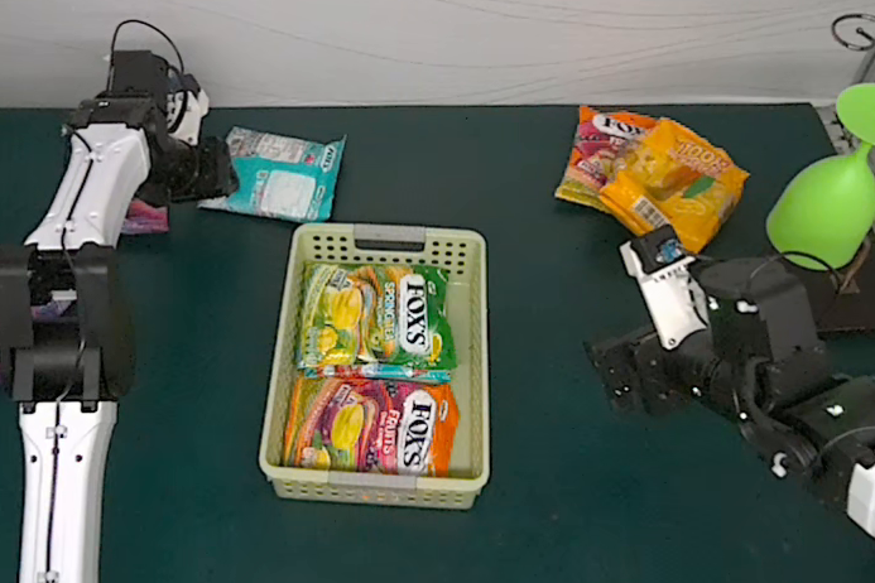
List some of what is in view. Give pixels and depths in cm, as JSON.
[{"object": "lemon blackcurrant Fox's candy bag", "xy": [393, 425], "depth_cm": 93.0}]
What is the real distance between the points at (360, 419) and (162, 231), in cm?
35.5
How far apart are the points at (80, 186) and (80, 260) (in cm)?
10.0
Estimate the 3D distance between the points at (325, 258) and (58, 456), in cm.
41.4
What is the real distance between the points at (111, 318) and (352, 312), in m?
0.339
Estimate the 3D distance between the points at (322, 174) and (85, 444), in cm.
52.6
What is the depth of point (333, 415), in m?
0.936
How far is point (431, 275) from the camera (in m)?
1.038
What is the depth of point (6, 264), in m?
0.697
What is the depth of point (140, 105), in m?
0.884
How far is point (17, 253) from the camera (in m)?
0.706
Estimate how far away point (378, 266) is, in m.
1.037
